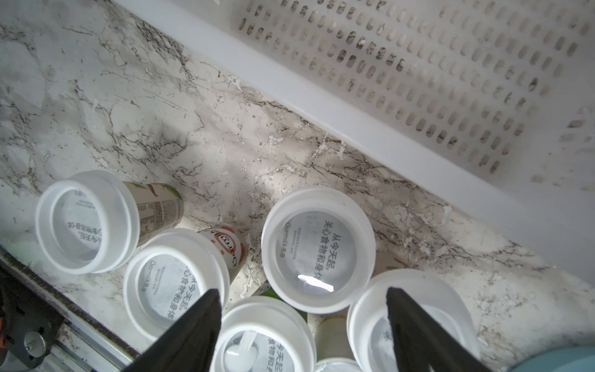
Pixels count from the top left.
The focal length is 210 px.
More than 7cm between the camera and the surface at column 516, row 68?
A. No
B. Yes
B
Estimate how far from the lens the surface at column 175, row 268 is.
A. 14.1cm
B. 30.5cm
A
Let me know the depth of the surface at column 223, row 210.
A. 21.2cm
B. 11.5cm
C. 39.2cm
A
